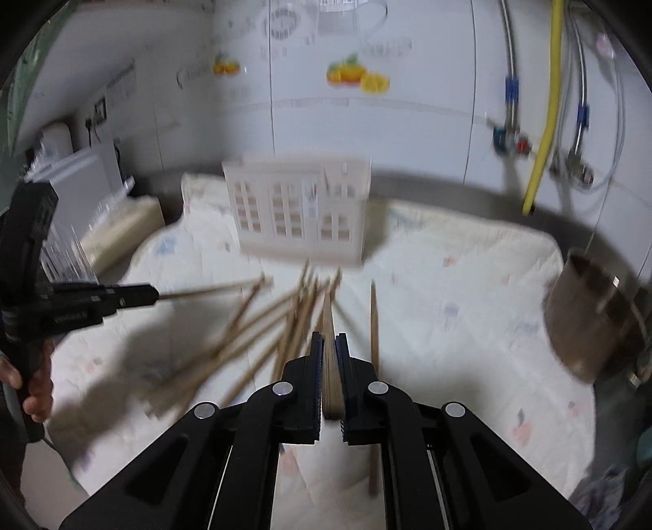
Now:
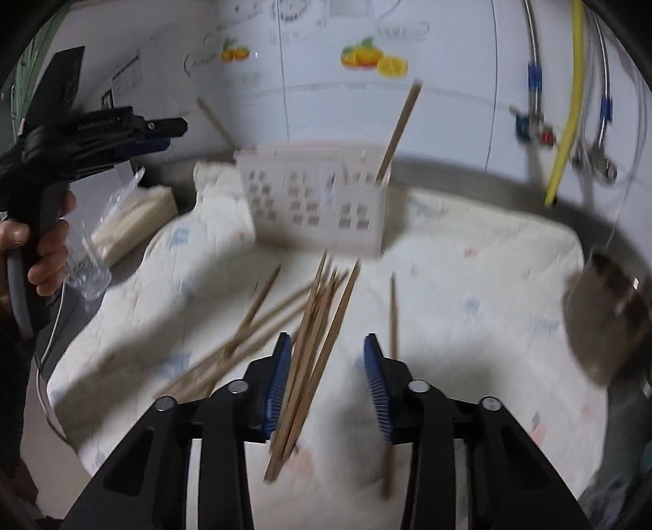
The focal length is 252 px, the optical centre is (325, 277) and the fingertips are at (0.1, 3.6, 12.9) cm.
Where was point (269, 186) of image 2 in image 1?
[254, 198]
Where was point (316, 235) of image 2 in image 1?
[298, 245]
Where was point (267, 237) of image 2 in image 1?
[252, 247]
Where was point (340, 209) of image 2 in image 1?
[322, 220]
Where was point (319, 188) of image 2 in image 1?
[302, 199]
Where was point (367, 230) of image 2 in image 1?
[348, 241]
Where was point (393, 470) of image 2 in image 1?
[377, 469]
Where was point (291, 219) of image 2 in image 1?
[275, 229]
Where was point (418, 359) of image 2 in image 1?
[398, 362]
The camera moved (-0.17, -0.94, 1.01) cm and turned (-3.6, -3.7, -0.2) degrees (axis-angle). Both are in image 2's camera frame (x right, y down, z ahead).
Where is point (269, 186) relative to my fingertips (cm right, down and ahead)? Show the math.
Same point in image 1: (254, 198)
Lens distortion: small
Corrected for the turn = (254, 198) rotated by (3.6, 3.7, 0.2) degrees = (270, 181)
Disparity in y = 181 - 186 = -5 px, too small to triangulate
Depth by eye ≈ 29.7 cm
Right of the camera ≈ -7.1 cm
Down from the camera ≈ -11.4 cm
From the fingertips = (right, down, depth) - fingertips = (-7.1, -11.4, 29.7) - (0.1, 3.6, 12.9) = (-7.2, -15.0, 16.8) cm
Is that point where the fingertips would close? no
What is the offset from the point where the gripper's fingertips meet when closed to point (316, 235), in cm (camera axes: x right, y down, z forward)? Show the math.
Same point in image 1: (298, 245)
Lens distortion: small
Corrected for the turn = (298, 245) rotated by (3.6, 3.7, 0.2) degrees = (314, 229)
Disparity in y = 229 - 235 = -6 px, too small to triangulate
Depth by eye ≈ 32.4 cm
Right of the camera = (x - centre x) · depth / focal length = (316 - 325) · 32.4 / 252 = -1.2 cm
Down from the camera = (y - centre y) · depth / focal length = (235 - 277) · 32.4 / 252 = -5.4 cm
From the fingertips = (right, down, depth) - fingertips = (-1.2, -5.4, 32.4) - (0.1, 3.6, 12.9) = (-1.3, -9.0, 19.5) cm
Is that point where the fingertips would close? no
